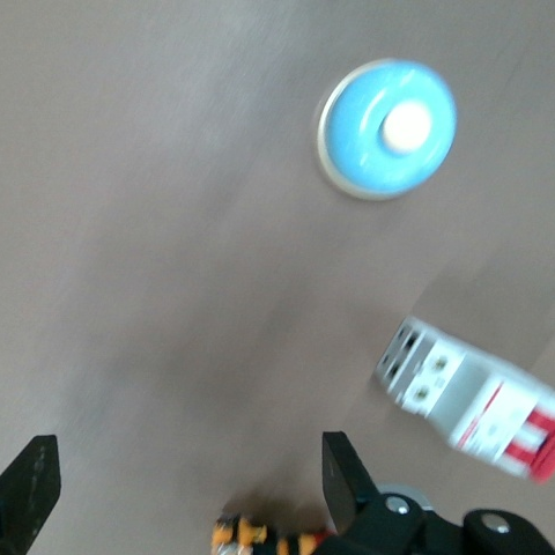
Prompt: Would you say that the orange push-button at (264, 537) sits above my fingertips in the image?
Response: no

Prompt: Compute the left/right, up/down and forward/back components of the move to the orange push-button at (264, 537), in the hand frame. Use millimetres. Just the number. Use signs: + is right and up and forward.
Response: 38, -107, 91

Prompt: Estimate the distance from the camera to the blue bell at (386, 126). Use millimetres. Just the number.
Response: 194

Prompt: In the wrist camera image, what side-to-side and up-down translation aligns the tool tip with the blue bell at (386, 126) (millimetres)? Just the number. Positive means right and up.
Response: 84, 122

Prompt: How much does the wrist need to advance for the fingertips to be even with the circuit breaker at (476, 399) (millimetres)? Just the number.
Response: 35

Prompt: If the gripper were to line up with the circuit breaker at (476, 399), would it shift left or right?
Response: right

